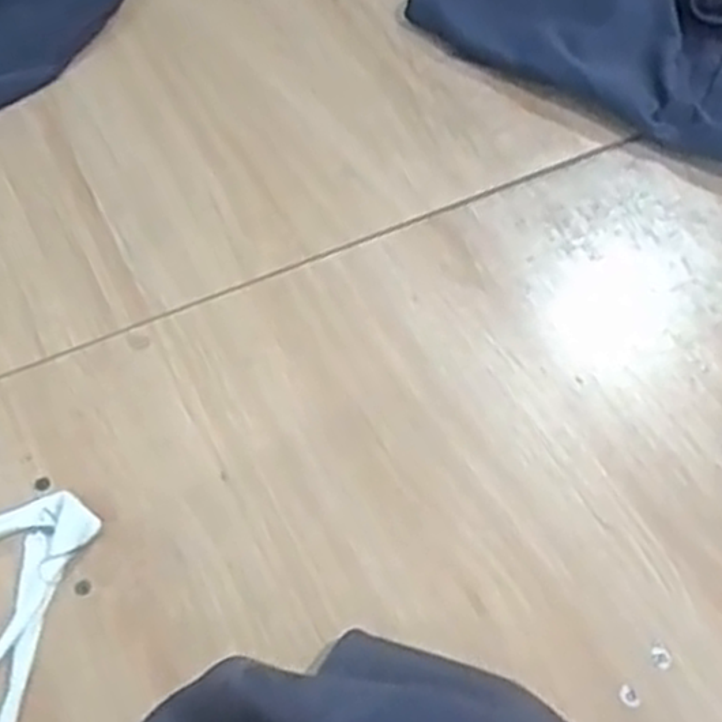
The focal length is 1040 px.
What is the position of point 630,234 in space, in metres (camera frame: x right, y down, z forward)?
(0.182, -0.086, 0.700)

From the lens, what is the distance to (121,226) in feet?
2.275

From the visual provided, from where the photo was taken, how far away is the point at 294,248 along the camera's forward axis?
68.2 cm

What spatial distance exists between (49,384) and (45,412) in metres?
0.019

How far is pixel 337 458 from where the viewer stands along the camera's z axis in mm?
589

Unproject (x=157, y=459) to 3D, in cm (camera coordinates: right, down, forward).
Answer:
(-11.2, 5.3, 58.7)

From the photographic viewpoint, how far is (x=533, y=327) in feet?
2.144

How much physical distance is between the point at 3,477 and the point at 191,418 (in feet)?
0.348

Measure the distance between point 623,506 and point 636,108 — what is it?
1.066ft

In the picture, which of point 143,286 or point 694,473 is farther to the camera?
point 143,286

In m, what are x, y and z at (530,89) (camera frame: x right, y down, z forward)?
(0.131, -0.210, 0.787)

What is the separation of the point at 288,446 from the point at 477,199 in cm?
23.9

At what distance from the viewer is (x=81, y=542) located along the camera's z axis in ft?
1.808

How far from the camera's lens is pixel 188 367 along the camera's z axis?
0.631 m

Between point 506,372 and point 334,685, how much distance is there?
24.4 centimetres

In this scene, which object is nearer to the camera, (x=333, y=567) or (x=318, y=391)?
(x=333, y=567)

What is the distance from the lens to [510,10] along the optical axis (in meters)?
0.826

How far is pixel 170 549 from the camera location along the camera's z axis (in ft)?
1.825

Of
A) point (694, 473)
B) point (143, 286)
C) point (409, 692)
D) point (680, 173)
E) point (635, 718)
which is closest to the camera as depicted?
point (409, 692)

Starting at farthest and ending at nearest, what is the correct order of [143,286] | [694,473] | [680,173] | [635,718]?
[680,173] > [143,286] > [694,473] > [635,718]

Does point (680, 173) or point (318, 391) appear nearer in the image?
point (318, 391)

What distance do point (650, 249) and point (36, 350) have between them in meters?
0.398

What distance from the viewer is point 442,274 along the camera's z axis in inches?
26.47
